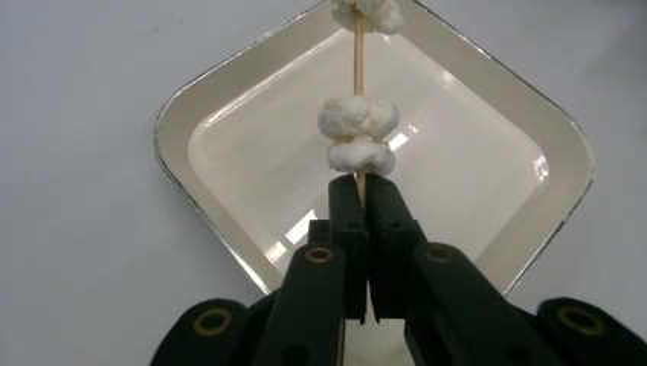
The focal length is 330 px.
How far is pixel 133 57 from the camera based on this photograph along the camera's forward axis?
6.72 inches

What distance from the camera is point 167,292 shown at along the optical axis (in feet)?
0.423

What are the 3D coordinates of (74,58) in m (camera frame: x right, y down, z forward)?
(-0.128, -0.064, 0.168)

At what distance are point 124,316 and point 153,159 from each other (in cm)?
6.6

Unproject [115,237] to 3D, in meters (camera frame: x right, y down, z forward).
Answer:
(-0.086, 0.022, 0.136)

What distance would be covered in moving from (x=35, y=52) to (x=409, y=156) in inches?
7.70

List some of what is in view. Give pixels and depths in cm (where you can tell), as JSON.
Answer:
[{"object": "wooden skewer", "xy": [356, 46]}, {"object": "cream tray", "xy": [171, 144], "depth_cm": 14.1}]

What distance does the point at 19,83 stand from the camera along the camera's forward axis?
6.33 inches

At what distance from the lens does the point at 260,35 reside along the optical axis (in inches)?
7.15

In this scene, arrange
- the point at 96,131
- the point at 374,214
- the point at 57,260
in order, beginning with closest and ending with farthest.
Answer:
the point at 374,214
the point at 57,260
the point at 96,131

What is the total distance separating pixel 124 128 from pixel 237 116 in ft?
0.174

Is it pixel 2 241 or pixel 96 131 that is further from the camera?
pixel 96 131

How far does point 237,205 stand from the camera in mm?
142

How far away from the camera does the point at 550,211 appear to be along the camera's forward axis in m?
0.144

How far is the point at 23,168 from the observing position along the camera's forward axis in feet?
0.473

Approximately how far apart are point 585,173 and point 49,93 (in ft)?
0.821

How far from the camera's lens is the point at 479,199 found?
151mm

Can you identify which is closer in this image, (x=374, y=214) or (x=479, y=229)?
(x=374, y=214)
